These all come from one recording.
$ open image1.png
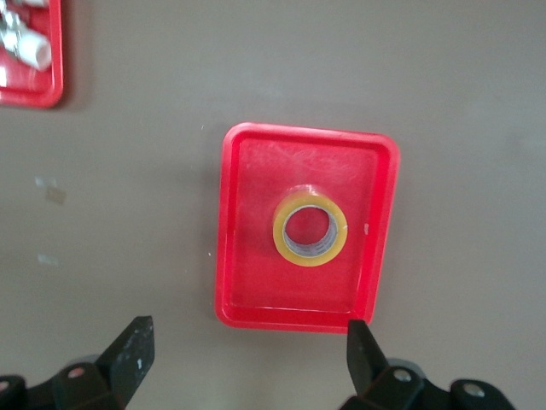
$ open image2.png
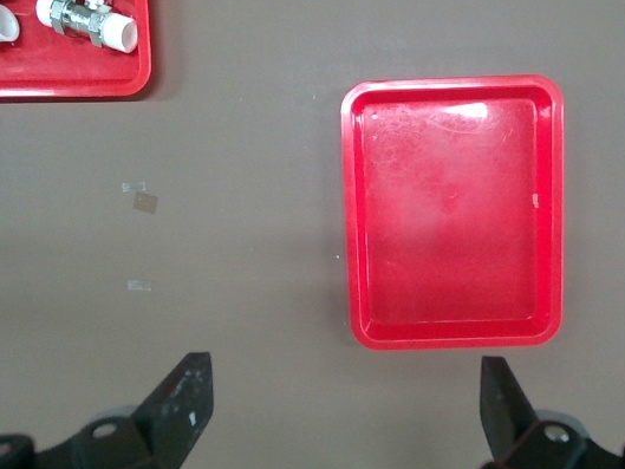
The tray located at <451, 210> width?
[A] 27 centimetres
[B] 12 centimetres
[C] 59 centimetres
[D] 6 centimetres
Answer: A
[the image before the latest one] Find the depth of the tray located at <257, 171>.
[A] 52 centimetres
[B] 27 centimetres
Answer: A
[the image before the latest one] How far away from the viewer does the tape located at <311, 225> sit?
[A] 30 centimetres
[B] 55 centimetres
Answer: B
